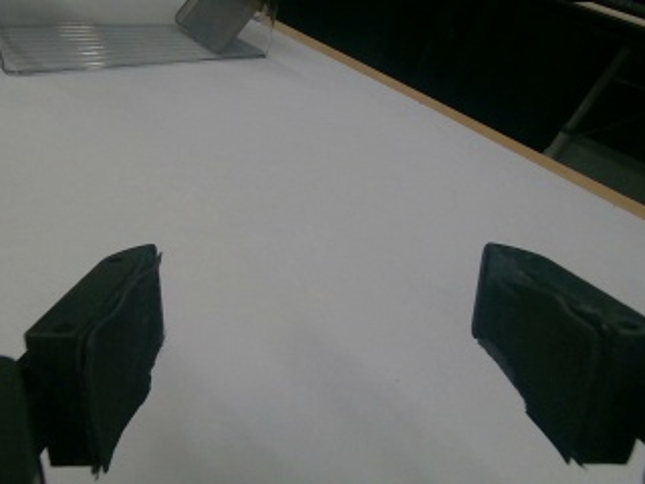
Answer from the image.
Need the farther of point <468, 39> and the tray at <103, 45> from the camera.
point <468, 39>
Which is further off, point <146, 315> or point <273, 408>?
point <273, 408>
For point <242, 400> and point <331, 160>, whose distance to the camera is larger?
point <331, 160>
What's nearer the camera in this picture, point <75, 442> or point <440, 434>?
point <75, 442>
